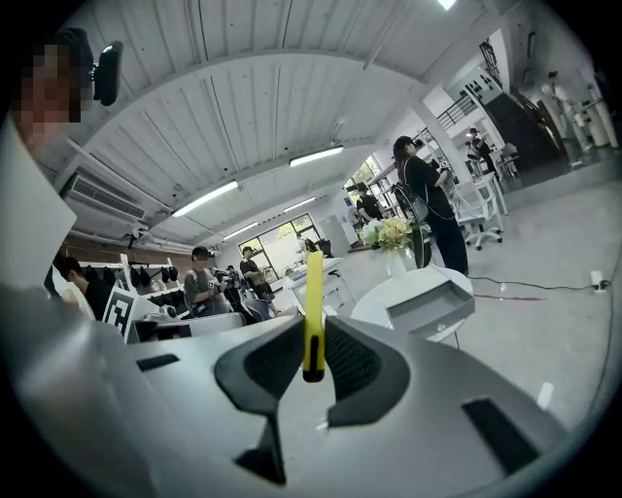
The actual distance between the spot at pixel [422, 279] and the spot at pixel [404, 165] is close to 119 centimeters.
Of the pair the spot at pixel [422, 279] and the spot at pixel [239, 223], the one farther out is the spot at pixel [239, 223].
In camera coordinates, the spot at pixel [202, 175] has a depth of 194 centimeters.
Measured in 3D, the distance from the spot at pixel [352, 114] to the spot at pixel [202, 175] is 293 centimeters.
In camera coordinates, the spot at pixel [404, 165] has a depth of 115 centimeters.
